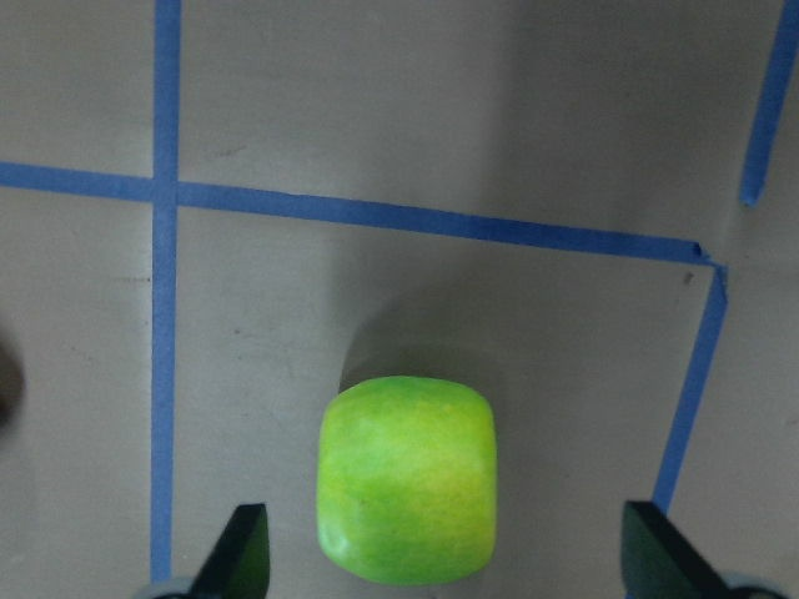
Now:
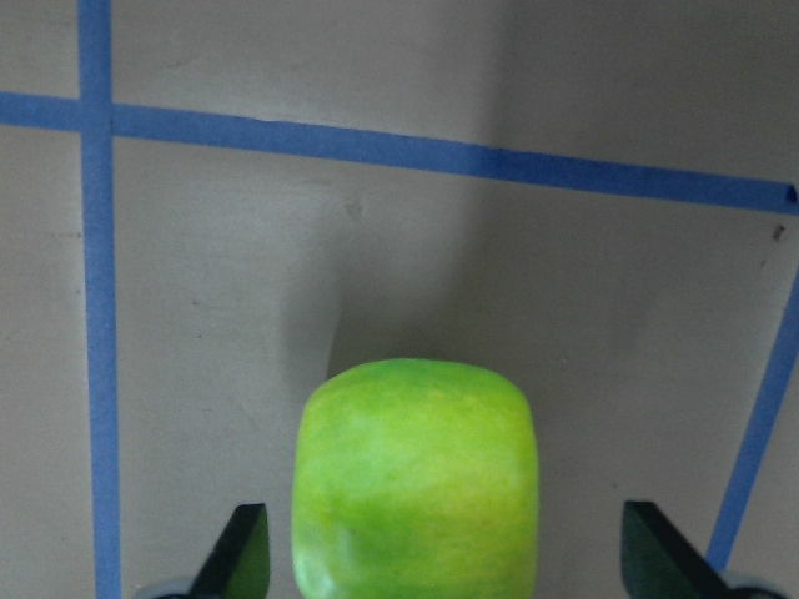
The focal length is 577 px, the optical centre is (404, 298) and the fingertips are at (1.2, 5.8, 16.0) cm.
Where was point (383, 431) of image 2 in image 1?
[383, 430]
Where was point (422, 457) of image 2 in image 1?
[412, 449]
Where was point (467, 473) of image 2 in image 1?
[443, 460]
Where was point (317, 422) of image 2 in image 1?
[335, 424]
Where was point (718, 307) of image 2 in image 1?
[644, 335]
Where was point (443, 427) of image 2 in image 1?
[427, 427]
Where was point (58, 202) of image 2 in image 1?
[133, 255]
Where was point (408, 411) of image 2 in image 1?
[402, 415]
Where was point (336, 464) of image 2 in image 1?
[349, 455]
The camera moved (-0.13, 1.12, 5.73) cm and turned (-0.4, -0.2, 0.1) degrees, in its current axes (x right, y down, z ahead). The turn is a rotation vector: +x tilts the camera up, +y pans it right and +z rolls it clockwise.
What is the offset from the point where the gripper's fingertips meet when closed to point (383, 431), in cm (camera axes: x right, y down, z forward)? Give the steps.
Same point in image 1: (383, 430)
Lens distortion: small
Without the rotation = (383, 430) rotated by (0.4, 0.2, -0.1) degrees = (385, 426)
Parallax in y = 426 - 431 = -5 px, too small to triangulate
Depth ≈ 15.1 cm
Right of the camera = (x - centre x) × depth / focal length = (383 - 404) × 15.1 / 577 = -0.5 cm
Down from the camera = (y - centre y) × depth / focal length = (431 - 298) × 15.1 / 577 = 3.5 cm
From the fingertips = (right, down, depth) - fingertips = (-0.5, 3.5, 15.1) - (1.2, 5.8, 16.0) = (-1.7, -2.3, -0.9) cm
Between the fingers? no
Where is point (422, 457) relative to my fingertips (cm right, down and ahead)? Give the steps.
Same point in image 1: (412, 449)
Lens distortion: small, but there's too little parallax to triangulate reliably
Depth ≈ 14.7 cm
Right of the camera = (x - centre x) × depth / focal length = (422 - 404) × 14.7 / 577 = 0.5 cm
Down from the camera = (y - centre y) × depth / focal length = (457 - 298) × 14.7 / 577 = 4.1 cm
From the fingertips = (right, down, depth) - fingertips = (0.5, 4.1, 14.7) - (1.2, 5.8, 16.0) = (-0.7, -1.7, -1.3) cm
Between the fingers? no
